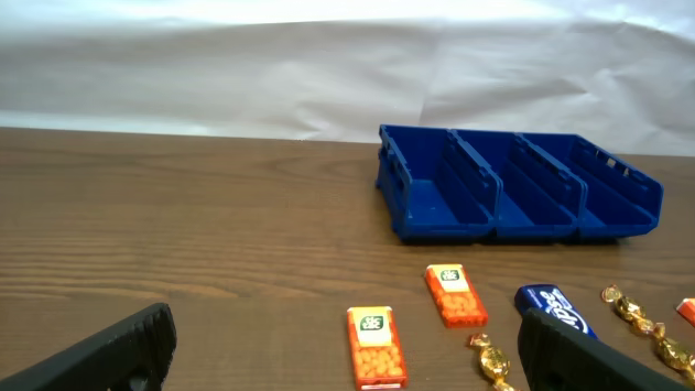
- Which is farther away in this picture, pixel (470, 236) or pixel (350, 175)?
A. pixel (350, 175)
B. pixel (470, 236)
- A.
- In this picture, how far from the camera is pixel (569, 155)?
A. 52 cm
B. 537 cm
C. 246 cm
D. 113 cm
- A.
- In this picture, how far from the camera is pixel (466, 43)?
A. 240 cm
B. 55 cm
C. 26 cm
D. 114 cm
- B.
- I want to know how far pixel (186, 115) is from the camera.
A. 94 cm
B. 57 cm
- B.
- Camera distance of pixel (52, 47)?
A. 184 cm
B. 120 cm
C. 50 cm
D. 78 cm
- C.
